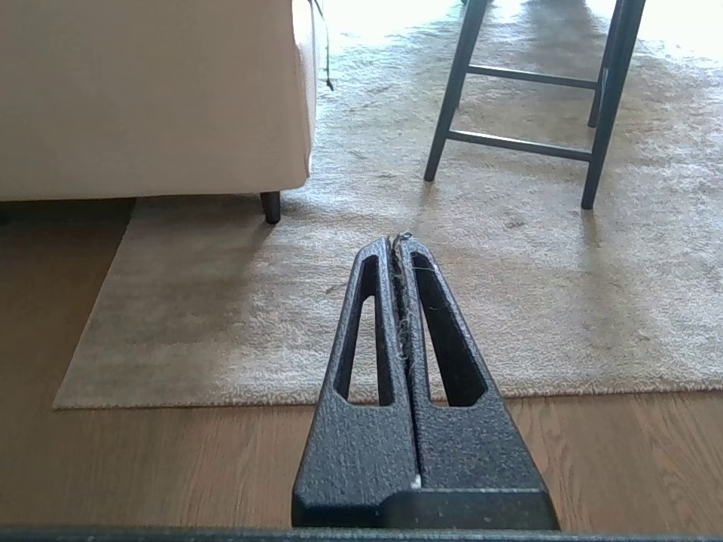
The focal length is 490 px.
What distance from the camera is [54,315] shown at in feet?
3.053

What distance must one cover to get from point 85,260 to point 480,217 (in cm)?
86.6

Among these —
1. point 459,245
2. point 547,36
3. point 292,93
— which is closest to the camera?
point 292,93

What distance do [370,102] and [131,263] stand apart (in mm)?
812

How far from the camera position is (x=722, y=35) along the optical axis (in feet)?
5.538

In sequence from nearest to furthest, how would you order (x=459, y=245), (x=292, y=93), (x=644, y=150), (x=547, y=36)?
1. (x=292, y=93)
2. (x=459, y=245)
3. (x=644, y=150)
4. (x=547, y=36)

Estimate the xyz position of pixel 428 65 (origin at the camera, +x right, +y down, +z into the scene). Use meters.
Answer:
(0.215, -0.664, 1.567)

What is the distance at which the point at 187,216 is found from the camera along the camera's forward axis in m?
1.104

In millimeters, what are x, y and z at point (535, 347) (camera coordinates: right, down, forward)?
(308, 137, 866)

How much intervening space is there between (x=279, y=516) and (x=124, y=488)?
242mm

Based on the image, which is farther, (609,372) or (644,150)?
(644,150)

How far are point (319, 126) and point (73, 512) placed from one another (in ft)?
3.394

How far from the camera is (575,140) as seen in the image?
4.220 feet

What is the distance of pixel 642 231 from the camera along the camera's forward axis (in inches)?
41.63

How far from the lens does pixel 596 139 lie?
1.010 meters

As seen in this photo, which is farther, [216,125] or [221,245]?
[221,245]

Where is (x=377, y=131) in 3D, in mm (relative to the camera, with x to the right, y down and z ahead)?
(42, -379, 1320)

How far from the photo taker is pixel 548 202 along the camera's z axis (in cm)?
112.4

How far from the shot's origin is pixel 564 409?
0.792m

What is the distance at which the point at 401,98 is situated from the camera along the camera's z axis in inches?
56.30

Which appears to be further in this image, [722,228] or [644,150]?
[644,150]

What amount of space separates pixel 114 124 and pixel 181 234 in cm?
29.8

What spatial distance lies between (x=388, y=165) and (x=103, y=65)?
67.2 cm
